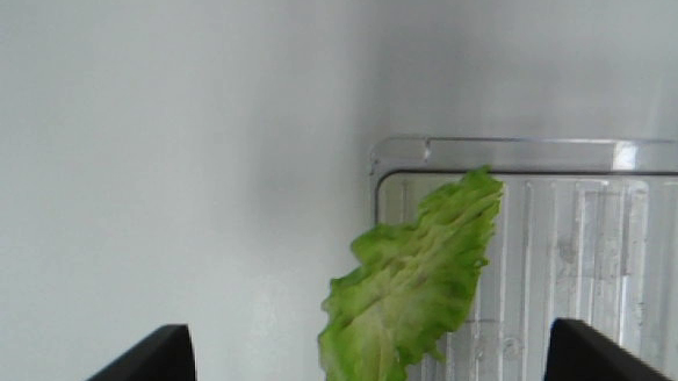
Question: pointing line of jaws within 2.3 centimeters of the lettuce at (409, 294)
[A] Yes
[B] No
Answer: B

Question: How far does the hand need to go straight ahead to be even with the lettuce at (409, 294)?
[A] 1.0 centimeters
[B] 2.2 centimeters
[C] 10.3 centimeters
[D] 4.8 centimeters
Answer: C

